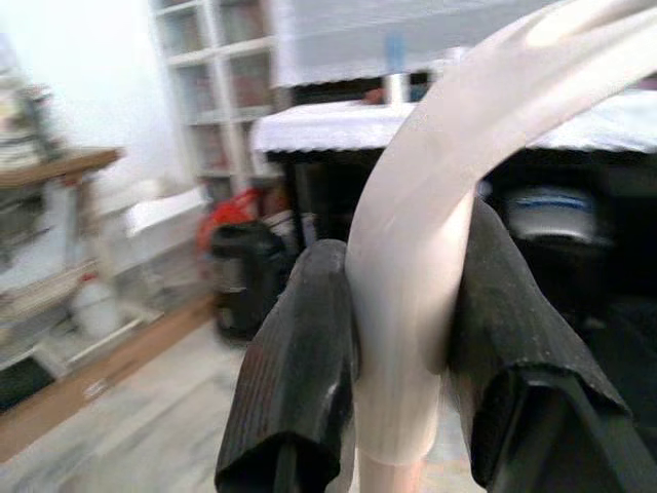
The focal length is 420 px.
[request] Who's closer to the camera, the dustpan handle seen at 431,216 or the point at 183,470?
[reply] The dustpan handle seen at 431,216
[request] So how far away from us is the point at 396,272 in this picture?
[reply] Around 6.7 centimeters
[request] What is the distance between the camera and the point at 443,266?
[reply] Around 6.7 centimeters
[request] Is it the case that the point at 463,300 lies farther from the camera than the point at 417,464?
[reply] No
